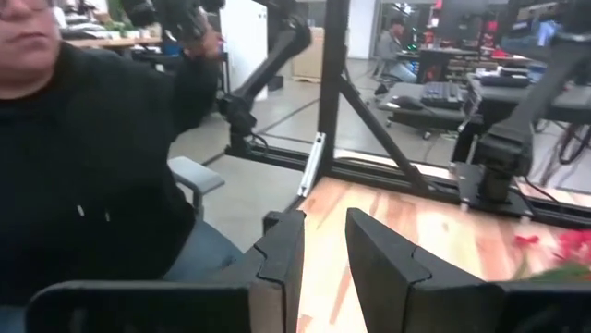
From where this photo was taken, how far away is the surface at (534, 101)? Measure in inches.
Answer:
22.2 in
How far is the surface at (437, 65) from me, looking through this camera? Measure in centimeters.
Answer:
350.5 cm
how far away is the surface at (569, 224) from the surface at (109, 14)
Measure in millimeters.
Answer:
3931 mm
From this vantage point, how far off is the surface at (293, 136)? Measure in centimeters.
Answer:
339.3 cm
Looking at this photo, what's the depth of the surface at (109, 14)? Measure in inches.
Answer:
121.9 in
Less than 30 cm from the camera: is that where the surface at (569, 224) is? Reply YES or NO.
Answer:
NO
